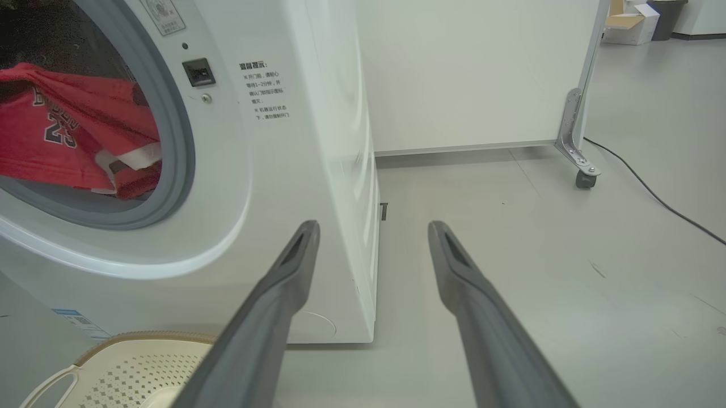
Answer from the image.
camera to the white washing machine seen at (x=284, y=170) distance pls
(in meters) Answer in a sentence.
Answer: The depth of the white washing machine seen at (x=284, y=170) is 0.257 m.
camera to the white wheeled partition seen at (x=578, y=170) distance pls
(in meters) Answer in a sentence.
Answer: The depth of the white wheeled partition seen at (x=578, y=170) is 0.732 m.
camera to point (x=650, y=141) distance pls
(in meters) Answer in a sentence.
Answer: The depth of point (x=650, y=141) is 0.869 m.
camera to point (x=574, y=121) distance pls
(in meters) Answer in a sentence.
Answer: The depth of point (x=574, y=121) is 0.774 m.
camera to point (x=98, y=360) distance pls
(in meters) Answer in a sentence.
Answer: The depth of point (x=98, y=360) is 0.382 m.
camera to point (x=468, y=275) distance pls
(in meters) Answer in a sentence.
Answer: The depth of point (x=468, y=275) is 0.079 m.
